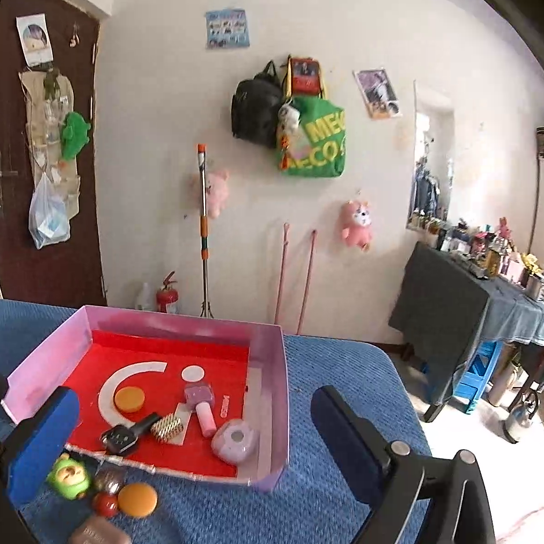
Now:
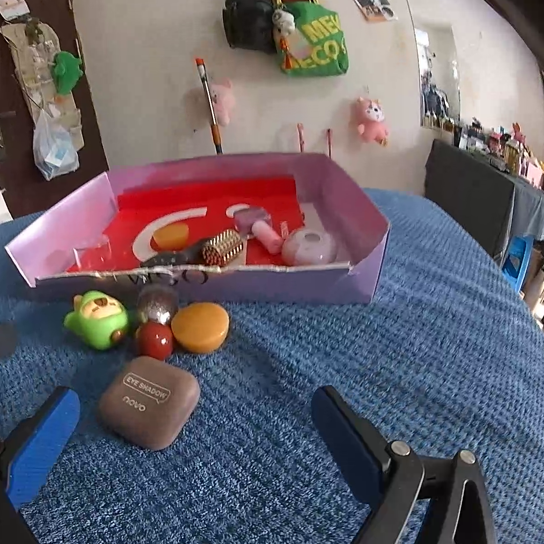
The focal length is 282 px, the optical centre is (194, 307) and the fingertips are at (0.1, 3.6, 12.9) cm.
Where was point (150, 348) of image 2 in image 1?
[103, 510]
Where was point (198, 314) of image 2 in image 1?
[137, 491]
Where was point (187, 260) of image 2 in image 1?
[137, 438]
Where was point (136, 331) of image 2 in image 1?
[94, 497]
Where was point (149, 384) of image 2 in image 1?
[100, 536]
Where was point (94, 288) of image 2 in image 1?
[66, 450]
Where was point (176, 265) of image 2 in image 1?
[124, 459]
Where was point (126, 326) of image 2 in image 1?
[87, 489]
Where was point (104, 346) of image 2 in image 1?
[72, 498]
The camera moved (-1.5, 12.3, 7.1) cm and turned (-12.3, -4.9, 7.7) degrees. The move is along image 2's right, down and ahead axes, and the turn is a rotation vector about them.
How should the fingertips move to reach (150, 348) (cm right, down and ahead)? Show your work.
In image 1: (103, 510)
Lens distortion: too large to triangulate
Depth by eye ≈ 16.9 cm
Right of the camera = (x − centre x) × depth / focal length = (150 − 194) × 16.9 / 282 = -2.6 cm
Down from the camera = (y − centre y) × depth / focal length = (348 − 307) × 16.9 / 282 = 2.5 cm
Offset = (right, down, depth) − fingertips = (-2.6, 2.5, 16.9) − (0.1, 3.6, 12.9) = (-2.7, -1.1, 4.0) cm
Between the fingers? no
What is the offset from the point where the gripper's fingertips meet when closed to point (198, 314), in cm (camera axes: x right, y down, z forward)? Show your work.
In image 1: (137, 491)
Lens distortion: too large to triangulate
Depth by eye ≈ 18.1 cm
Right of the camera = (x − centre x) × depth / focal length = (198 − 194) × 18.1 / 282 = 0.3 cm
Down from the camera = (y − centre y) × depth / focal length = (314 − 307) × 18.1 / 282 = 0.4 cm
Offset = (right, down, depth) − fingertips = (0.3, 0.4, 18.1) − (0.1, 3.6, 12.9) = (0.2, -3.2, 5.2) cm
Between the fingers? no
